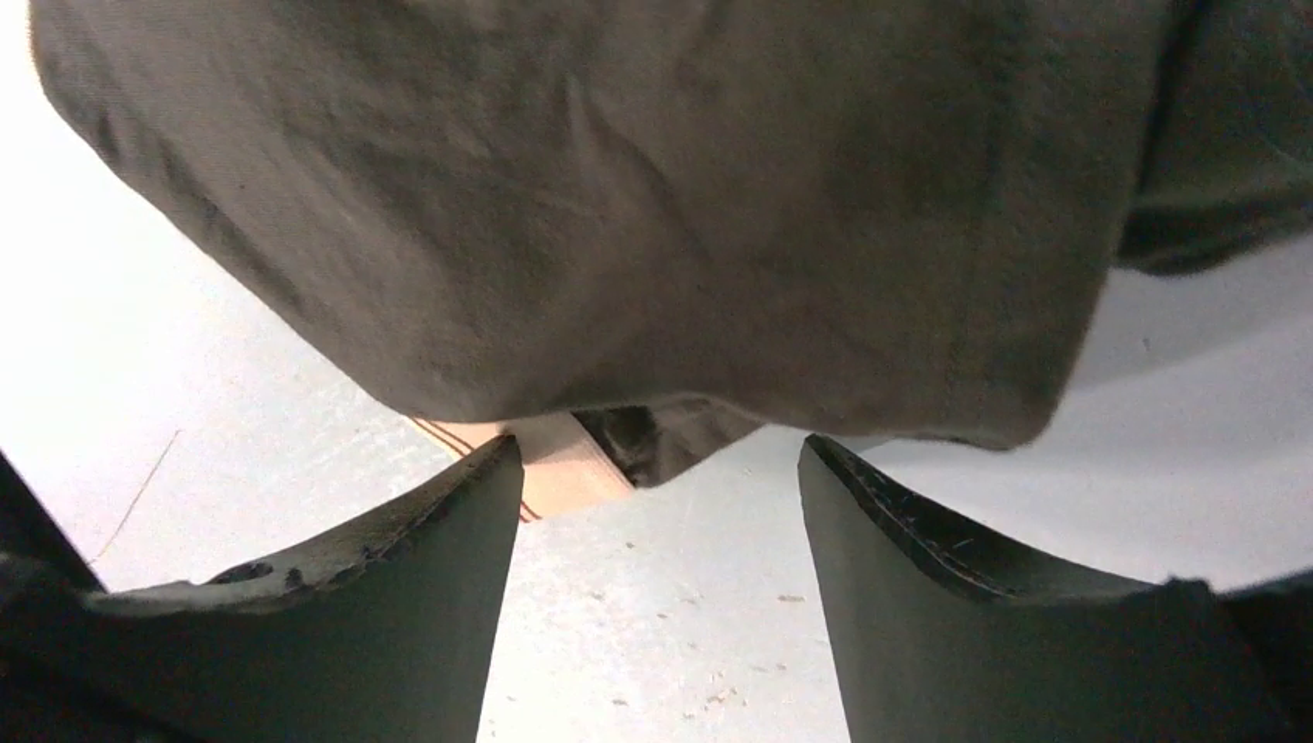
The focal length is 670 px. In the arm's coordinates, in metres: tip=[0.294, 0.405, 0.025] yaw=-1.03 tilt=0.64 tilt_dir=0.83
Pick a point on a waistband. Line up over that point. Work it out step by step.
Waistband: at (562, 466)
Where the gripper would land: (664, 442)
Error right in the picture ≈ -0.024 m
Error up in the picture ≈ -0.007 m
Picture right, in the arm's axes = (cos(yaw), sin(yaw)) = (cos(-1.03), sin(-1.03)) = (0.515, -0.857)
Picture up, in the arm's axes = (-sin(yaw), cos(yaw)) = (0.857, 0.515)
Move = error right × picture right + error up × picture up = -0.024 × (0.515, -0.857) + (-0.007) × (0.857, 0.515) = (-0.018, 0.017) m
Goal = tip + move = (0.294, 0.405) + (-0.018, 0.017) = (0.276, 0.422) m
Length of the move = √((-0.018)² + 0.017²) = 0.025 m
Lined up before the move (within 0.02 m)? 0.025 ≥ 0.02, so no
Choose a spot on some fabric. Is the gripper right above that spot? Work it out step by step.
Fabric: at (620, 203)
Where the gripper would land: (664, 442)
Error right in the picture ≈ 0.000 m
Error up in the picture ≈ 0.054 m
Picture right, in the arm's axes = (cos(yaw), sin(yaw)) = (cos(-1.03), sin(-1.03)) = (0.515, -0.857)
Picture up, in the arm's axes = (-sin(yaw), cos(yaw)) = (0.857, 0.515)
Move = error right × picture right + error up × picture up = 0.000 × (0.515, -0.857) + 0.054 × (0.857, 0.515) = (0.046, 0.028) m
Goal = tip + move = (0.294, 0.405) + (0.046, 0.028) = (0.340, 0.433) m
Length of the move = √(0.046² + 0.028²) = 0.054 m
Lined up (within 0.02 m)? 0.054 ≥ 0.02, so no
